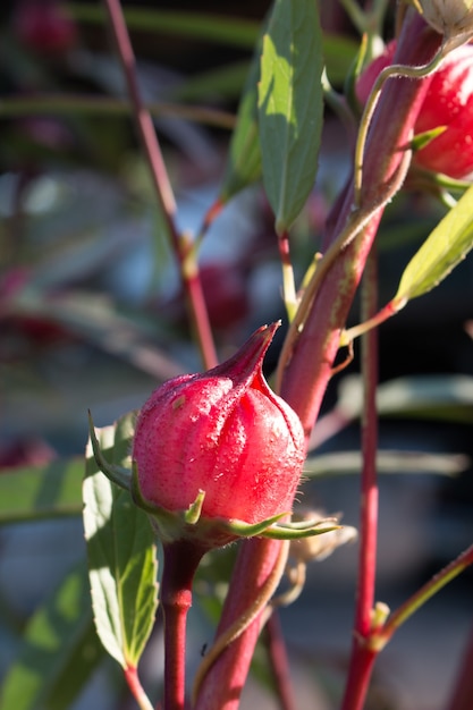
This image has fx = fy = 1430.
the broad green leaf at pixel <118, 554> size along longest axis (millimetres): 48
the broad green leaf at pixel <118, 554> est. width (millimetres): 13
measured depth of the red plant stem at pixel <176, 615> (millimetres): 250
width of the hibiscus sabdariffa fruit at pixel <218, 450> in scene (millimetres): 30
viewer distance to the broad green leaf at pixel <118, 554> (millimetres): 287
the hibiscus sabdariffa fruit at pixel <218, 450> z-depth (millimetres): 245
